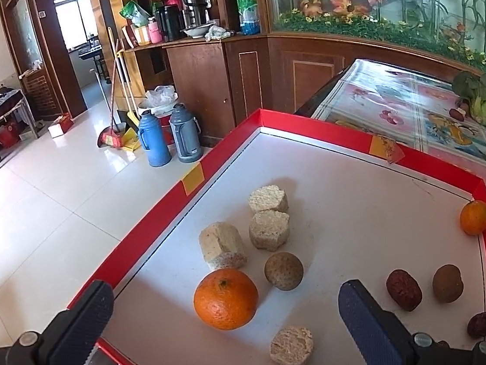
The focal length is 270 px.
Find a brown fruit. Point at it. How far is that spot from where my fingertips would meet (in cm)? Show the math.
Where the fingertips would meet: at (224, 276), depth ≈ 13.1 cm
Brown fruit: at (283, 271), depth ≈ 14.2 cm
Ahead = object depth − fingertip depth = 14.2 − 13.1 = 1.1 cm
Right of the fingertips ≈ 3.2 cm
Down from the fingertips ≈ 0.1 cm
Straight-line distance = √(ahead² + right² + down²) = √(1.1² + 3.2² + 0.1²) = 3.4 cm
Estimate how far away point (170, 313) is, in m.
0.148
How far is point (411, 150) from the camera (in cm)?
20.4
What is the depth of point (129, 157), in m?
1.825
